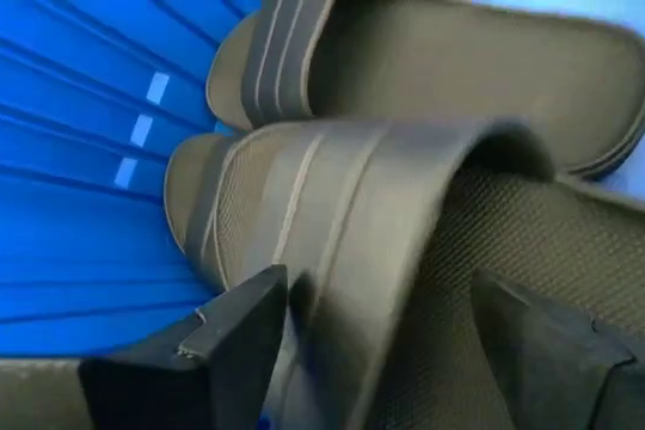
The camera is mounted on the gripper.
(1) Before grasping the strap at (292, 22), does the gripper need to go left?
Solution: yes
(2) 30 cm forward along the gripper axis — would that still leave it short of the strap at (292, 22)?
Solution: no
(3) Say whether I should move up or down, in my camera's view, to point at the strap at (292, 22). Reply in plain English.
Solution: To aim directly at the strap at (292, 22), the end effector must shift, in its own camera frame, up.
